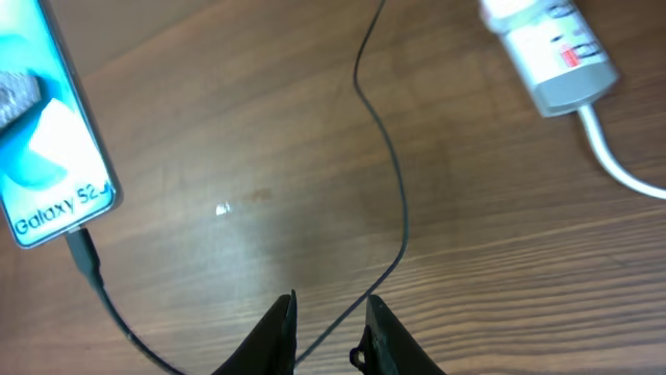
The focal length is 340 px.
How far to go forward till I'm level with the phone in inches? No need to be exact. 4 in
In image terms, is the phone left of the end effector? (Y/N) Y
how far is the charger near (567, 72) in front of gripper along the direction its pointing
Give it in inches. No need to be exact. 11 in
